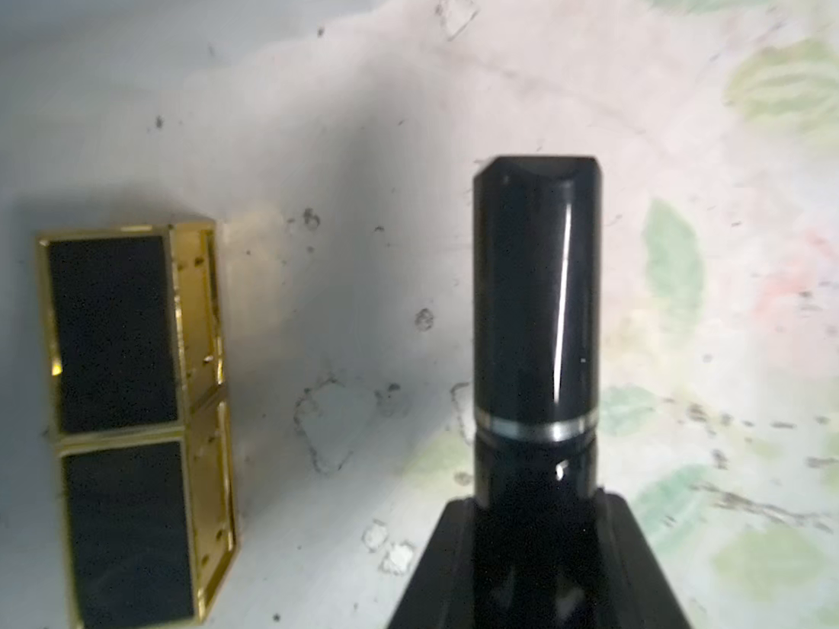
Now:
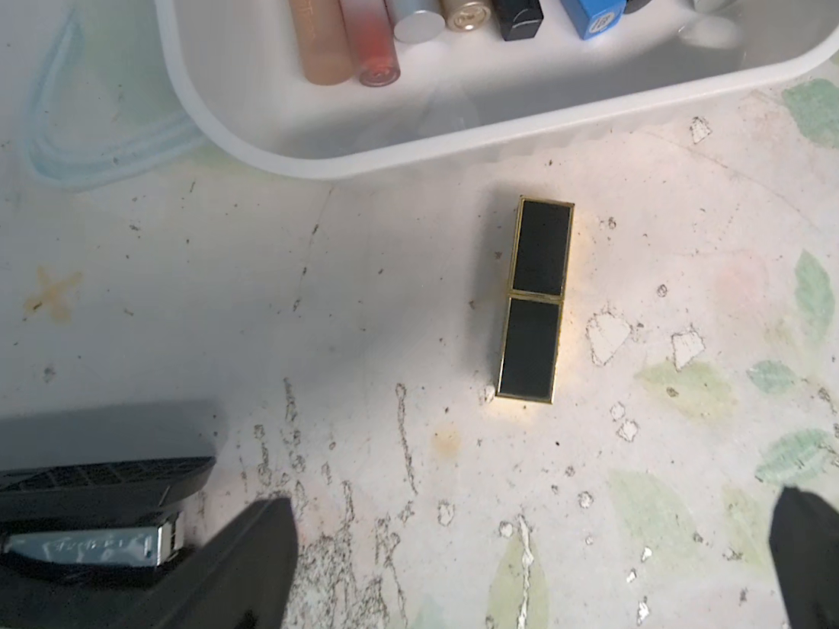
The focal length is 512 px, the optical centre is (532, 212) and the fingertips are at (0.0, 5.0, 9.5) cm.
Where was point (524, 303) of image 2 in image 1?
[92, 459]
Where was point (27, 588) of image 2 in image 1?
out of view
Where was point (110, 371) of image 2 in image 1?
out of view
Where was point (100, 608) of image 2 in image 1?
out of view
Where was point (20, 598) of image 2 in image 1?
out of view
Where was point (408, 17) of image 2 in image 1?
out of view
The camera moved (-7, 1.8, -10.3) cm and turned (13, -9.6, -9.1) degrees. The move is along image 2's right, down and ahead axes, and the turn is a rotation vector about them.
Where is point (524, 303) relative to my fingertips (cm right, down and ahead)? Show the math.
In image 1: (92, 459)
Lens distortion: small
Corrected for the turn = (92, 459) rotated by (-13, 9.6, 9.1) degrees = (142, 505)
Parallax in x = 142 - 524 = -382 px
Pixels from centre = 142 - 532 = -390 px
Depth = (focal length × move right - pixels from centre × move ahead) / parallax = (512 × (-7) - (-390) × (-10.3)) / (-382) = (-3584 - 4017) / (-382) = -7601 / (-382) = 19.9 cm
Right of the camera ≈ -0.3 cm
Down from the camera ≈ 3.3 cm
Offset = (right, down, depth) - fingertips = (-0.3, 3.3, 19.9) - (0.0, 5.0, 9.5) = (-0.3, -1.7, 10.4) cm
Between the fingers? no
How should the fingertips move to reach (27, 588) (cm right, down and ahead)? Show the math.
In image 1: out of view, so can't triangulate
Depth by eye ≈ 16.8 cm
Right of the camera ≈ -16.7 cm
Down from the camera ≈ 11.5 cm
Offset = (right, down, depth) - fingertips = (-16.7, 11.5, 16.8) - (0.0, 5.0, 9.5) = (-16.7, 6.5, 7.3) cm
Between the fingers? no
